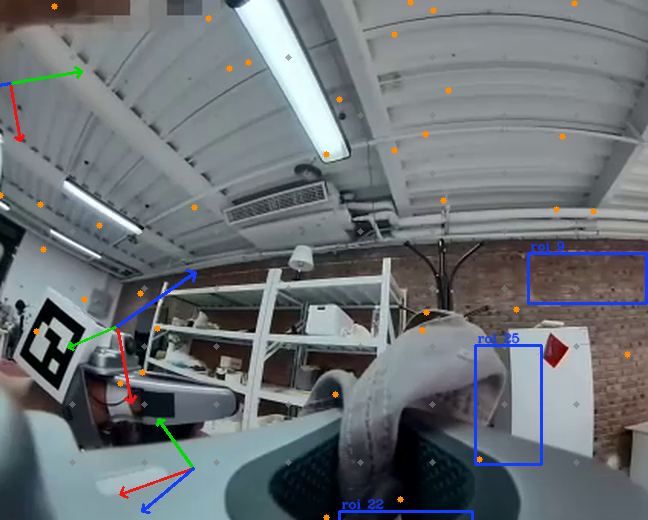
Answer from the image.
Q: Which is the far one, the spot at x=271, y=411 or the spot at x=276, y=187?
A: The spot at x=276, y=187
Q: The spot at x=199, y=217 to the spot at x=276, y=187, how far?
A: 4.8 feet
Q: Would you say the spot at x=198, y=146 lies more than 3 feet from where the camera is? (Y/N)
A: Y
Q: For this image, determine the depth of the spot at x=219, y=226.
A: 11.1 feet
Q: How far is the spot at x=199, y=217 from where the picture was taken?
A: 10.6 feet
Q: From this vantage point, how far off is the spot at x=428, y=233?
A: 6.4 feet
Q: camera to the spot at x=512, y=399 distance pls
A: 2.7 feet
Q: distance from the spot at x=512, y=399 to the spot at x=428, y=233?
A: 4.9 feet
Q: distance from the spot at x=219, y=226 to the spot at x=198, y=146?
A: 4.7 feet
